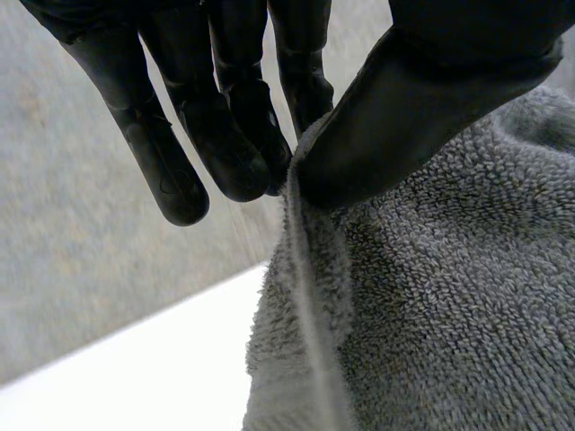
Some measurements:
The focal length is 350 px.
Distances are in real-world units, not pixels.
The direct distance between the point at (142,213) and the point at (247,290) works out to 23.6cm.
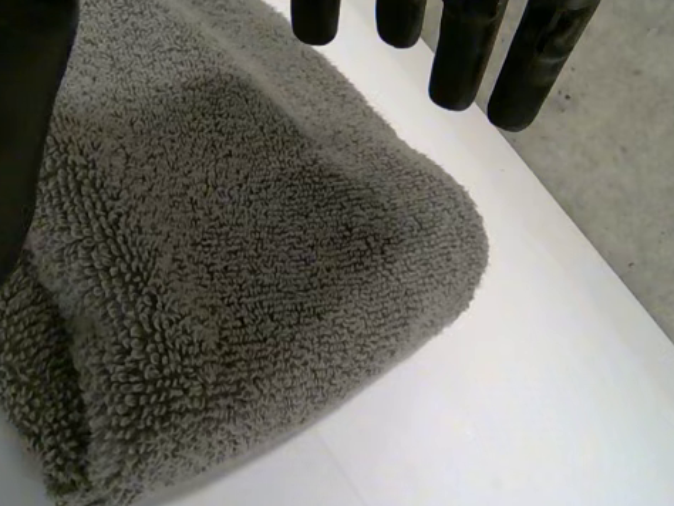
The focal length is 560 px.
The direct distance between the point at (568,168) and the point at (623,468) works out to 38.5cm.
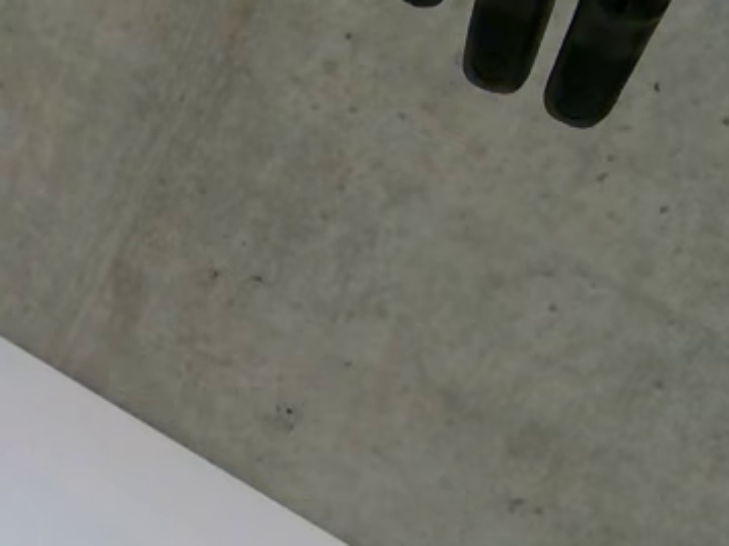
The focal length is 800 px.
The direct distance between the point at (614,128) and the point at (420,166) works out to 14.8cm.
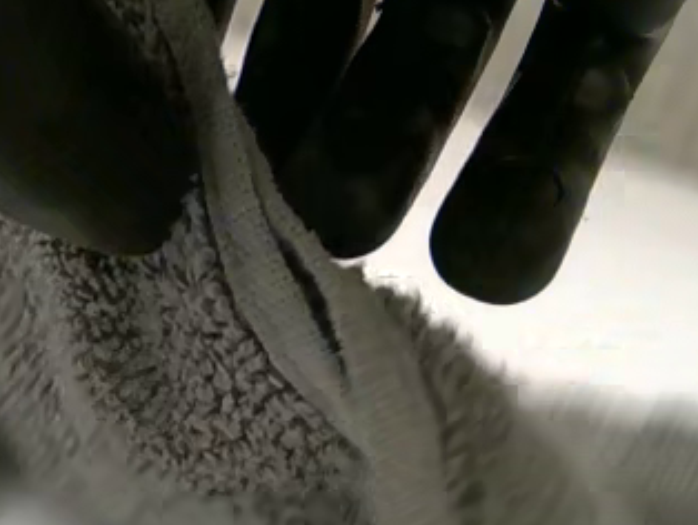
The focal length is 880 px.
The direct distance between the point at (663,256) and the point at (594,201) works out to 9.3cm.
